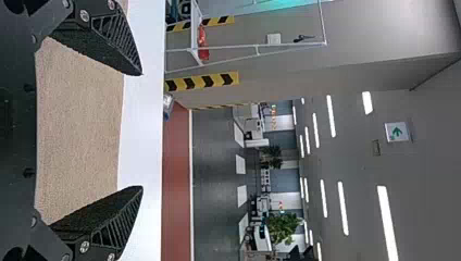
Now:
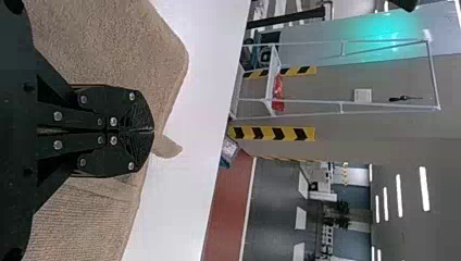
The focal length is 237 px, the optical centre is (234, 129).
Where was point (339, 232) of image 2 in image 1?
[274, 172]
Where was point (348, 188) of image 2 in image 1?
[278, 134]
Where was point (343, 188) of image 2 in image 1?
[274, 135]
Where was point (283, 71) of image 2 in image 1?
[204, 22]
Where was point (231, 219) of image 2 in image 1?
[177, 167]
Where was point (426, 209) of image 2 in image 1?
[333, 135]
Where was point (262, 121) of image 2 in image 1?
[191, 71]
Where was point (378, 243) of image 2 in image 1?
[304, 172]
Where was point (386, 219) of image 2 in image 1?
[308, 152]
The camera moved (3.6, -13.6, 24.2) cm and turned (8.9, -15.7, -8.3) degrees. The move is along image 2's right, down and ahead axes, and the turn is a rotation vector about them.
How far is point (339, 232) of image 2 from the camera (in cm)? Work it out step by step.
Match in image 1: (274, 172)
Lens distortion: small
With the camera's turn undone = (274, 172) rotated by (-8.9, 15.7, 8.3) degrees = (339, 229)
Shift in y = 229 - 232 = -3 px, too small to triangulate
Depth ~ 1259.1 cm
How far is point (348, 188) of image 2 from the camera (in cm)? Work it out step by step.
Match in image 1: (278, 134)
Lens distortion: small
With the camera's turn undone = (278, 134) rotated by (-8.9, 15.7, 8.3) degrees = (348, 186)
Shift in y = 186 - 188 = -2 px, too small to triangulate
Depth ~ 1291.2 cm
